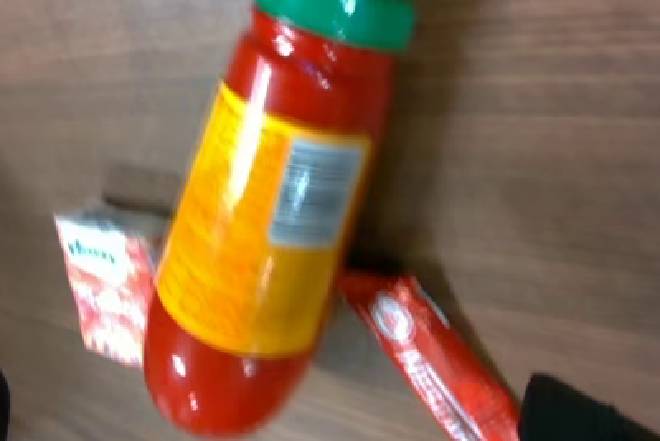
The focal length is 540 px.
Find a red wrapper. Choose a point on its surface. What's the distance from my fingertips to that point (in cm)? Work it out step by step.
Where the fingertips would meet: pixel (263, 398), depth ≈ 9.5 cm
Red wrapper: pixel (472, 407), depth ≈ 18.0 cm
Forward = object depth - fingertip depth = 18.0 - 9.5 = 8.5 cm
Right of the fingertips ≈ 7.1 cm
Down from the fingertips ≈ 3.5 cm
Distance = sqrt(forward^2 + right^2 + down^2) = sqrt(8.5^2 + 7.1^2 + 3.5^2) = 11.6 cm
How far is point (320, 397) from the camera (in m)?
0.233
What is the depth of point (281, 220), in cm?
14.3
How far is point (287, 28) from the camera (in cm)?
12.7
